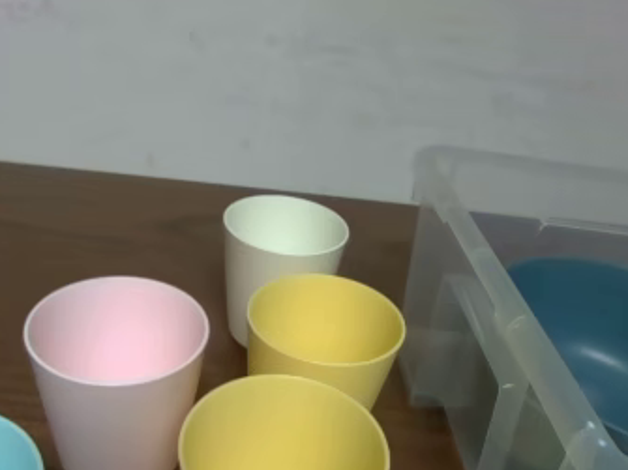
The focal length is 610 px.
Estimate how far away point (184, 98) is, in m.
0.548
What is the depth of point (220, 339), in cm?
39.7
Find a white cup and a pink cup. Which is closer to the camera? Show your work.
White cup: at (285, 233), depth ≈ 39.0 cm
Pink cup: at (115, 330), depth ≈ 29.4 cm
Depths: 29.4 < 39.0
Answer: pink cup
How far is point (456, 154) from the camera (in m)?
0.362
